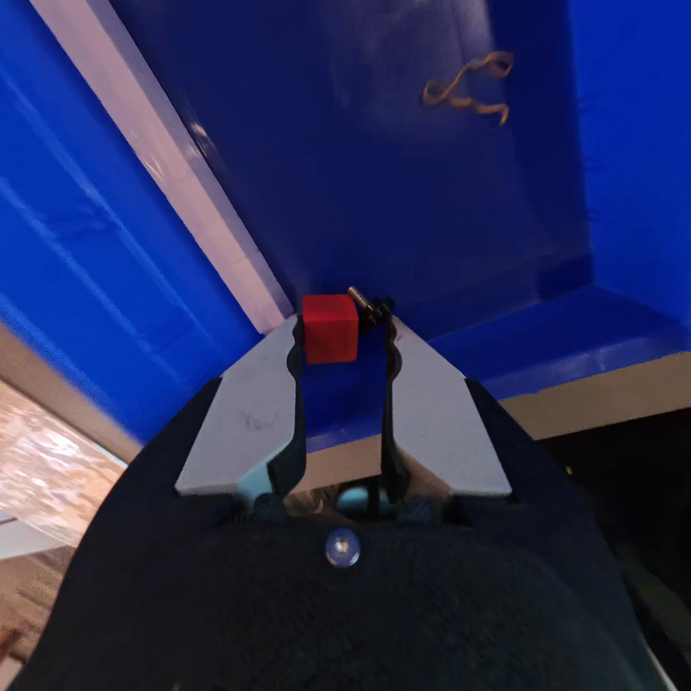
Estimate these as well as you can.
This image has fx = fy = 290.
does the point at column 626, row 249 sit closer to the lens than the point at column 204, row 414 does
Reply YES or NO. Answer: NO
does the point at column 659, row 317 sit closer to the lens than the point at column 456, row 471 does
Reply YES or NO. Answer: NO
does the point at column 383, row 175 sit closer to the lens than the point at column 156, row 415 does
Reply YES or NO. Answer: NO
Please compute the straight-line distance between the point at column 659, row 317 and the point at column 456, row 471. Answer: 13.0 centimetres
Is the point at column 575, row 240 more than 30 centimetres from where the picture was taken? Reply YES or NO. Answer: NO
